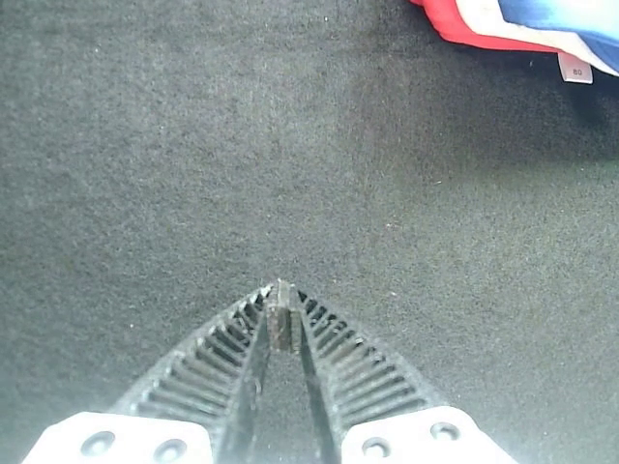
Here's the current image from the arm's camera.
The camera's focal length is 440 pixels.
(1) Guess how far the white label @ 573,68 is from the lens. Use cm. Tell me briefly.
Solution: The white label @ 573,68 appears at a camera distance of 21 centimeters.
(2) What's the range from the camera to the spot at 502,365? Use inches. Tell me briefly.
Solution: The spot at 502,365 lies at roughly 7 inches from the camera.
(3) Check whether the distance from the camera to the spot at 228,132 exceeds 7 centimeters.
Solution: yes
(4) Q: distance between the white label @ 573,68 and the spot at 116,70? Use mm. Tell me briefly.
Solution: The real-world distance between the white label @ 573,68 and the spot at 116,70 is approximately 204 millimeters.
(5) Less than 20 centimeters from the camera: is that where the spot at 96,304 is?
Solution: yes
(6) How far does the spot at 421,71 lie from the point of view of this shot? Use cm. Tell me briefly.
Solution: The spot at 421,71 is at a depth of 19 centimeters.
